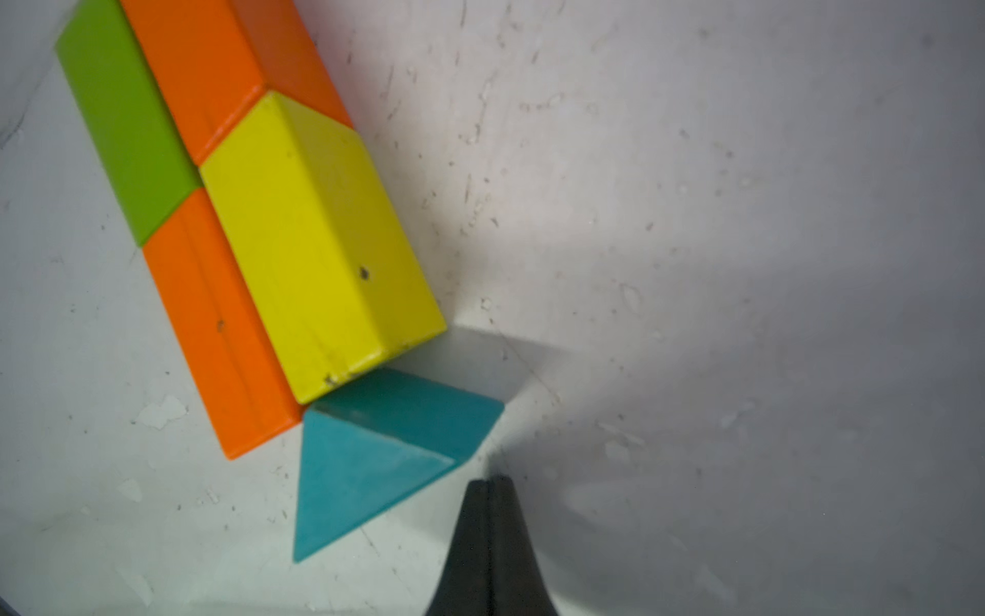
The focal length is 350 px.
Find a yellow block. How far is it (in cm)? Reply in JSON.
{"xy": [347, 306], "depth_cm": 7.3}
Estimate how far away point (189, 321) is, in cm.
9.0
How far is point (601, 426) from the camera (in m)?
0.088
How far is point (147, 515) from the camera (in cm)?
15.8
